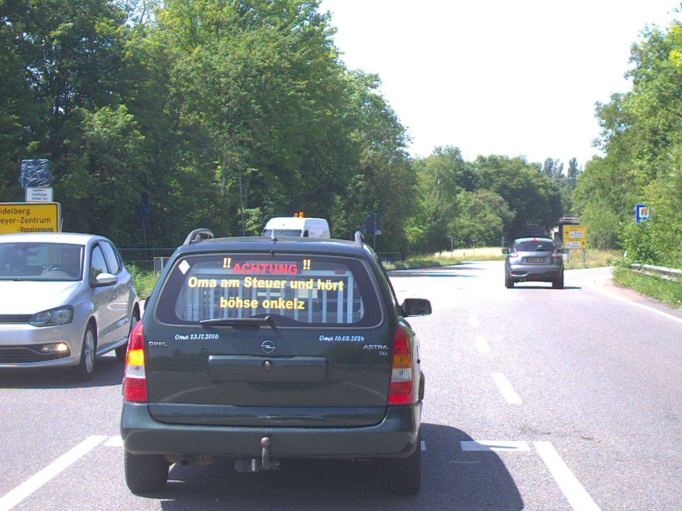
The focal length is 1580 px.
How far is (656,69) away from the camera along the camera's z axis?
64.6 metres

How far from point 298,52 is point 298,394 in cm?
6899

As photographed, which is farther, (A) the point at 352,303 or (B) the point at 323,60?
(B) the point at 323,60

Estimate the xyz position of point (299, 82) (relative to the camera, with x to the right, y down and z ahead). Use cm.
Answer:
(-196, -809, 7407)

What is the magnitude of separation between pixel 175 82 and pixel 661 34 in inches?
906

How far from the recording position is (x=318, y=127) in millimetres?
79199

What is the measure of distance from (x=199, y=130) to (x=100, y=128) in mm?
9069

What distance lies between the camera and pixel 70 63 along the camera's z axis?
6438cm

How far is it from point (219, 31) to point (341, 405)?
67.3 m

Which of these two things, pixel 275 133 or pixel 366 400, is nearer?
pixel 366 400

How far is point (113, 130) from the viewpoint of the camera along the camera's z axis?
63.0 m

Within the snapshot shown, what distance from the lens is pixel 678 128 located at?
6088 cm

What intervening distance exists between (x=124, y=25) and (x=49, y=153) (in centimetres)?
787

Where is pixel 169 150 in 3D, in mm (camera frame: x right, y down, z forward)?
(-7446, -4568, 68749)

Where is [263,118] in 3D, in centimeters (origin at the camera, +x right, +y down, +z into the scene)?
(-375, -660, 7660)

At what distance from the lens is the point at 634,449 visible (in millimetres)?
10919

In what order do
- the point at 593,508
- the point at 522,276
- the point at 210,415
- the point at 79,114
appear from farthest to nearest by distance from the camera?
the point at 79,114 → the point at 522,276 → the point at 593,508 → the point at 210,415

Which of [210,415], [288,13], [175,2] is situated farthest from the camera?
[288,13]

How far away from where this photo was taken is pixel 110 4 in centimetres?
6534

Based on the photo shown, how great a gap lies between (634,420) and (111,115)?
52.3 meters

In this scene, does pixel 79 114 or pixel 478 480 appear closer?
pixel 478 480

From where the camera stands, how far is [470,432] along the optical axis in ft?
38.7

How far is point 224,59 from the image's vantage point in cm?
7388
